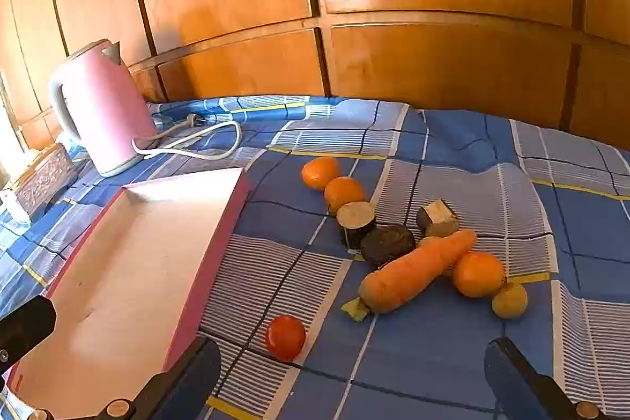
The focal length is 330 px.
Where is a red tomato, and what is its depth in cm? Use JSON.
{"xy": [285, 331], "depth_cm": 20.7}
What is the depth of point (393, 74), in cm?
46.4
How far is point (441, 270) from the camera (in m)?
0.231
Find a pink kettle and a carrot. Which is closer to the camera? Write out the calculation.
Pink kettle: at (97, 103), depth ≈ 40.0 cm
Carrot: at (407, 275), depth ≈ 22.4 cm
Comparison: 22.4 < 40.0
Answer: carrot
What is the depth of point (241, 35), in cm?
47.5
